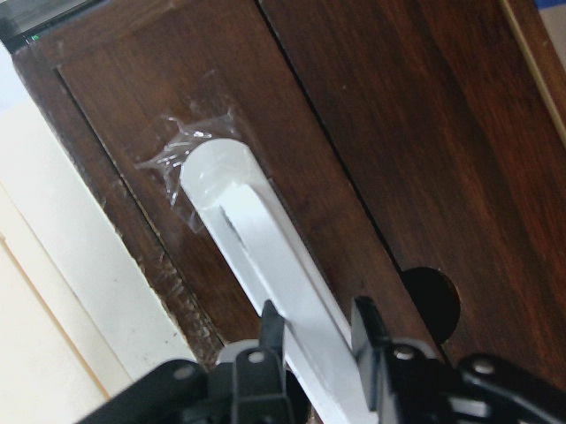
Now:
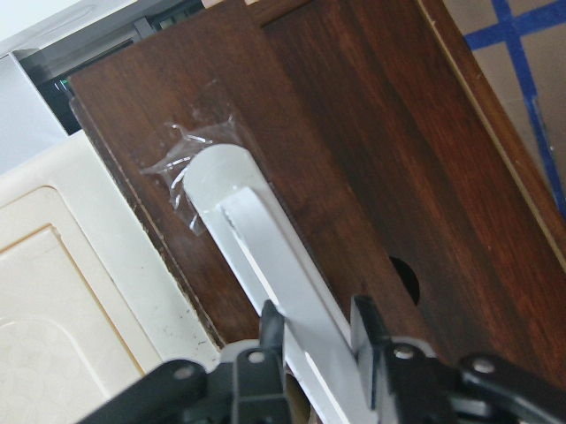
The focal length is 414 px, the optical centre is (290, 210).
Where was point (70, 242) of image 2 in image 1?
[19, 248]
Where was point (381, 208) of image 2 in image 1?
[419, 208]
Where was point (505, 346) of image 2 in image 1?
[554, 371]
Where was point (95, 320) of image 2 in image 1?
[55, 347]
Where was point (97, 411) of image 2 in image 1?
on the gripper
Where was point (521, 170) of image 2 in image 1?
out of view
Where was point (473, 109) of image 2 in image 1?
[536, 84]
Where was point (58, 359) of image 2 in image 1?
[8, 396]
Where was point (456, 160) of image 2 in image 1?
[512, 148]
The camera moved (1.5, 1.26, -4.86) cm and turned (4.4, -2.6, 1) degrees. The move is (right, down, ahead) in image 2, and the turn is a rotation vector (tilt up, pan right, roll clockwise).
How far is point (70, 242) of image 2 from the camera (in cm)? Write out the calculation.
Same point in image 1: (19, 248)
Lens distortion: small
Corrected for the turn = (19, 248) rotated by (-4.4, 2.6, -1) degrees = (43, 283)
Parallax in y = 283 - 242 = 41 px
Pixels from centre = 283 - 210 = 73 px
Depth = (focal length * move down - pixels from centre * move ahead) / parallax = (414 * 1.26 - 73 * (-4.86)) / 41 = (521.64 - (-354.78)) / 41 = 876.42 / 41 = 21.4 cm
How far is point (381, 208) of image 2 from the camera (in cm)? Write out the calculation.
Same point in image 1: (419, 208)
Lens distortion: small
Corrected for the turn = (419, 208) rotated by (-4.4, 2.6, -1) degrees = (440, 238)
Parallax in x = 440 - 381 = 59 px
Pixels from centre = 440 - 290 = 150 px
Depth = (focal length * move right - pixels from centre * move ahead) / parallax = (414 * 1.5 - 150 * (-4.86)) / 59 = (621 - (-729)) / 59 = 1350 / 59 = 22.9 cm
